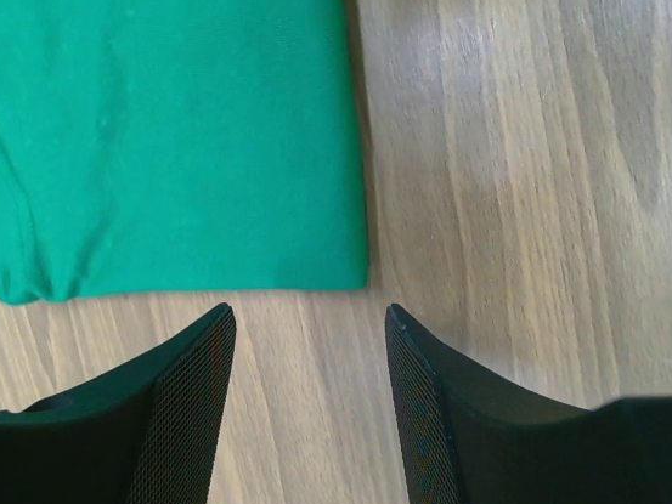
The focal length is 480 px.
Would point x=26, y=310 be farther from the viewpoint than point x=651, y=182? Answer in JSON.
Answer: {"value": true}
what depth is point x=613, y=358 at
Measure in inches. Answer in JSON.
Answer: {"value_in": 5.9}
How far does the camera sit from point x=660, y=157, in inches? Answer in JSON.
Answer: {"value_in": 5.3}
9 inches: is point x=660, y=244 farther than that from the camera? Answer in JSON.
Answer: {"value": false}
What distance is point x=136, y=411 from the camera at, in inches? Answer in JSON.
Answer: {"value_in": 2.9}
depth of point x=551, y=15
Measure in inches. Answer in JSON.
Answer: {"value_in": 5.5}
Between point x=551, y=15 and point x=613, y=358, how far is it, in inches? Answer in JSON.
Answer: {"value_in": 4.2}
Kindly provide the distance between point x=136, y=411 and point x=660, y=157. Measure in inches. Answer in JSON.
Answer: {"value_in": 5.8}
